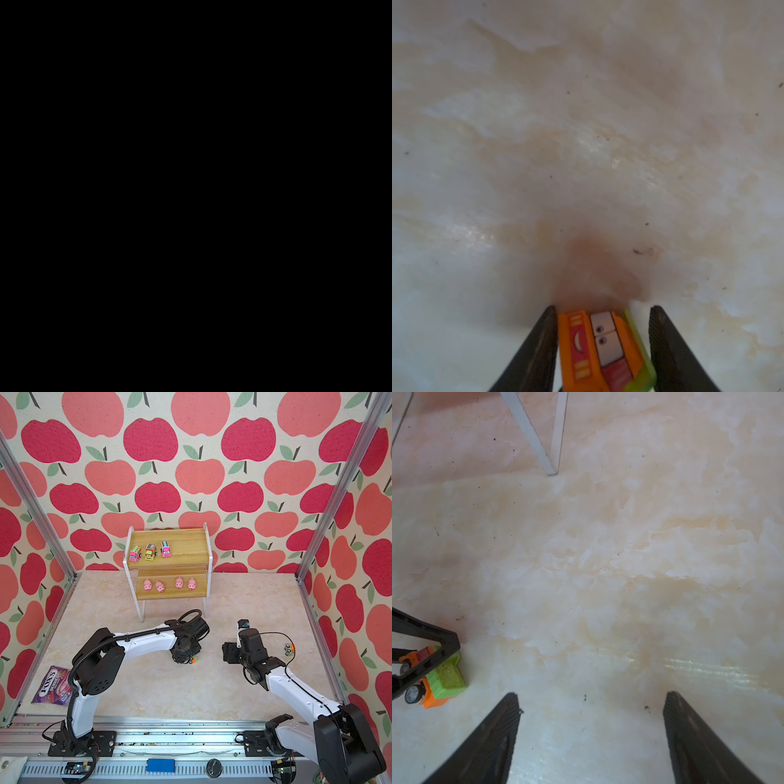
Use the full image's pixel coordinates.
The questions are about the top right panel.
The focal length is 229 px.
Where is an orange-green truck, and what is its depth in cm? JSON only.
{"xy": [593, 350], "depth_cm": 7.7}
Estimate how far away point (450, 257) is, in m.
0.081
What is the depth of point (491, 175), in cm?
7.7
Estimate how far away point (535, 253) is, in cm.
8.7
